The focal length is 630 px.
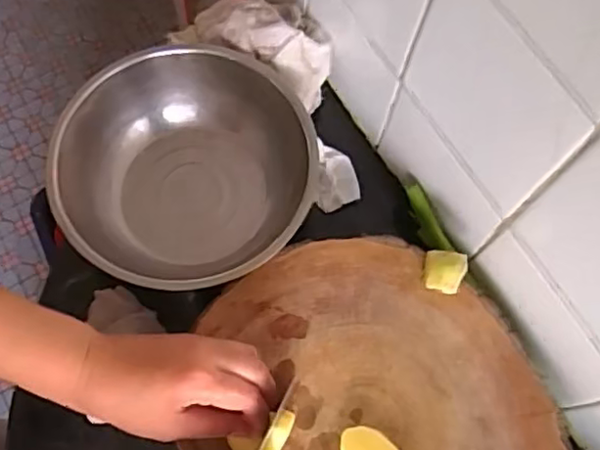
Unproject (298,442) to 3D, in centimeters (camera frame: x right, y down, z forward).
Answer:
(-0.2, 17.6, 51.1)

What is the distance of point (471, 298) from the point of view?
1.824ft

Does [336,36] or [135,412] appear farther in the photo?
[336,36]

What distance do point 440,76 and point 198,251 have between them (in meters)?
0.304

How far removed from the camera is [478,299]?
21.94 inches

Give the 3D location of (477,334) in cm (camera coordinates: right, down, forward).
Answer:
(15.0, 9.3, 54.7)

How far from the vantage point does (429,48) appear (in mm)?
510

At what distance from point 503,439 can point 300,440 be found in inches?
6.42

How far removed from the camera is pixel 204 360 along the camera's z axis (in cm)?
44.2

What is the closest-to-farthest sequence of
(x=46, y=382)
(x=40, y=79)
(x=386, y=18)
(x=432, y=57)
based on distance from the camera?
(x=46, y=382)
(x=432, y=57)
(x=386, y=18)
(x=40, y=79)

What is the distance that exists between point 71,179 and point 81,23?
48.67 inches

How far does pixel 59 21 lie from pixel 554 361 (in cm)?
154.3

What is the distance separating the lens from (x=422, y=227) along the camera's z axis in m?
0.626

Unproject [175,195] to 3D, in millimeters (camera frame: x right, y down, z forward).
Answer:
(-134, -32, 674)

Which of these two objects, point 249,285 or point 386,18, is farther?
point 386,18

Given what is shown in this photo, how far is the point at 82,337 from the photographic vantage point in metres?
0.436

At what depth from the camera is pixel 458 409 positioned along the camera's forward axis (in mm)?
525

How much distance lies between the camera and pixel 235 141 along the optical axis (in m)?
0.660

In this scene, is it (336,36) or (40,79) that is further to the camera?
(40,79)

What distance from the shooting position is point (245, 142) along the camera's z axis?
0.659 meters

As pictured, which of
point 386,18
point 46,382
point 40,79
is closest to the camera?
point 46,382

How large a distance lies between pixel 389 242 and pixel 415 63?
15.6 cm

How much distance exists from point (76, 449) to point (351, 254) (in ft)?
0.987
